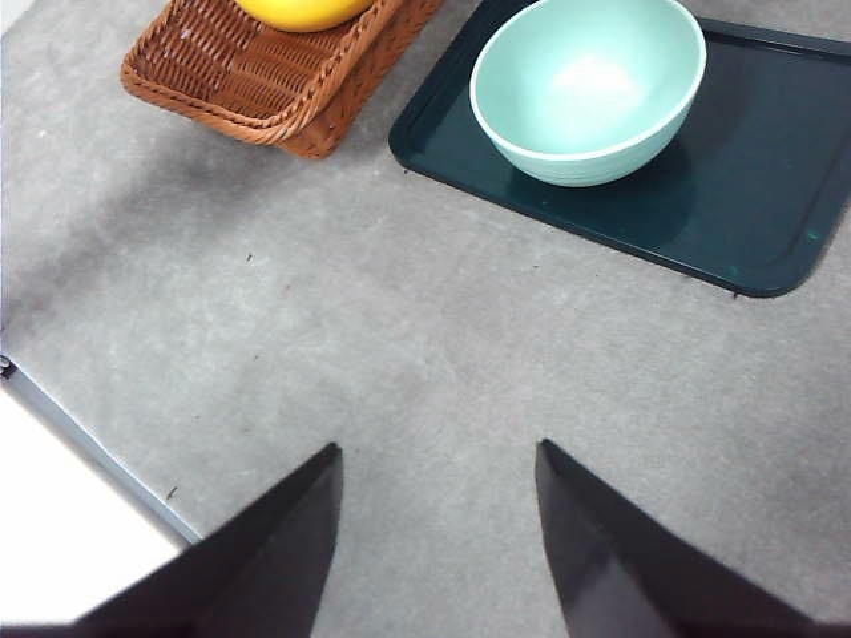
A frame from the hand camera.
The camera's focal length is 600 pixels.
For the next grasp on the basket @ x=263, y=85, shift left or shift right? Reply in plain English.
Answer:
Going by the photo, left.
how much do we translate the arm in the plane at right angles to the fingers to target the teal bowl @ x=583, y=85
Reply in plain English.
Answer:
Adjust 89 millimetres to the right and 71 millimetres up.
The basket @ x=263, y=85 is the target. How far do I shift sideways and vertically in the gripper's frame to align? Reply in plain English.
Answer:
The sideways and vertical offset from the gripper's axis to the basket @ x=263, y=85 is 134 millimetres to the left and 71 millimetres up.
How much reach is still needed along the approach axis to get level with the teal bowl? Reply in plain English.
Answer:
Approximately 290 millimetres.
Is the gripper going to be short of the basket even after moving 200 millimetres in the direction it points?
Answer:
yes
